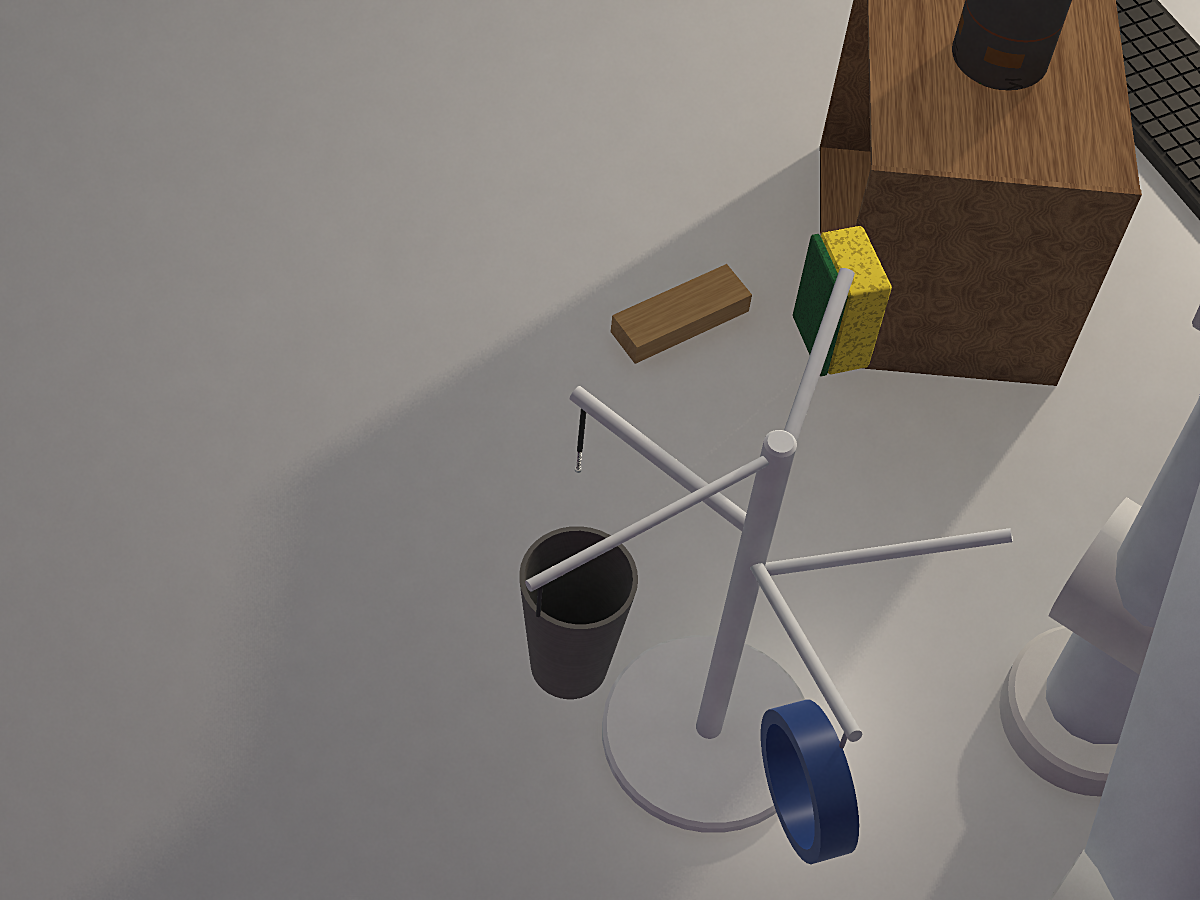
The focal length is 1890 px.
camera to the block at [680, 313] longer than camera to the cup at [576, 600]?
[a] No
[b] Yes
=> [b] Yes
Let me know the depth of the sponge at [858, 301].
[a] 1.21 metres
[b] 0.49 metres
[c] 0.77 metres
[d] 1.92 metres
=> [a] 1.21 metres
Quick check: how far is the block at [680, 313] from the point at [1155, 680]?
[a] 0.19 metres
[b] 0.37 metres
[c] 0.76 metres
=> [c] 0.76 metres
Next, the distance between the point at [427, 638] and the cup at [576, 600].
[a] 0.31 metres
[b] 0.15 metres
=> [a] 0.31 metres
